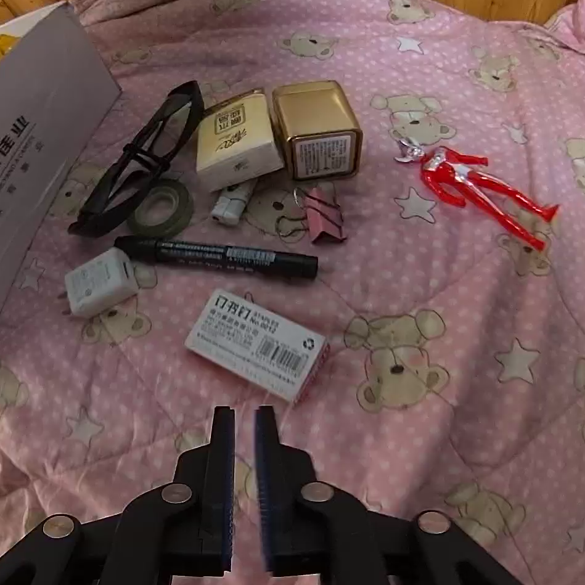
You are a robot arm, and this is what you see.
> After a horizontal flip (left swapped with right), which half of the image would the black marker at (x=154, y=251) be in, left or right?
Right
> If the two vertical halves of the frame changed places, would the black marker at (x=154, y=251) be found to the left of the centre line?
No
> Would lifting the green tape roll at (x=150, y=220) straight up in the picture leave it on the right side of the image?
No
